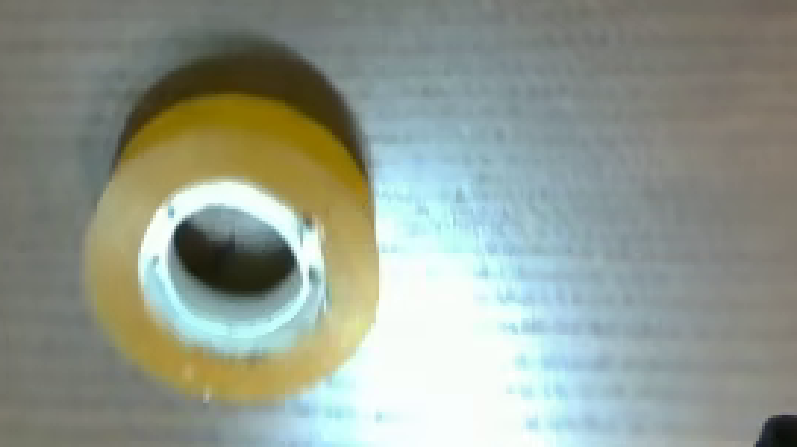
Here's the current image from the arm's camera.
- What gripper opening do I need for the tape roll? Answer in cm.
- about 5.1 centimeters
